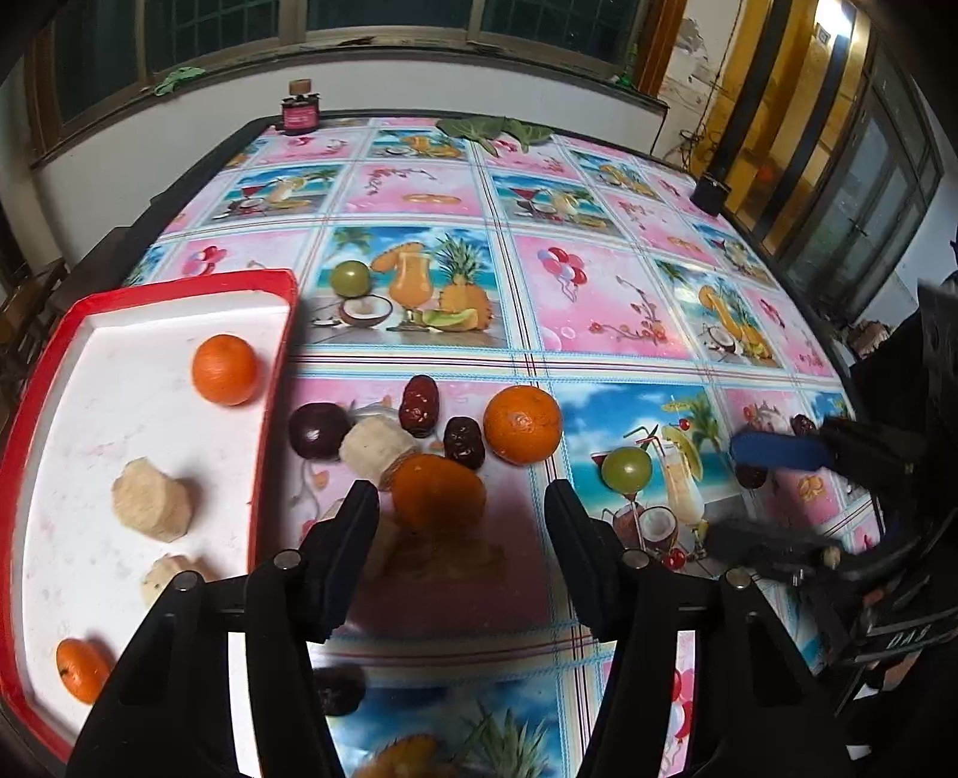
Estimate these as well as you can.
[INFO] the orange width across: 1.5 in.
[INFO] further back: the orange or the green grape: The green grape.
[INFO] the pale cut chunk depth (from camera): 5.7 in.
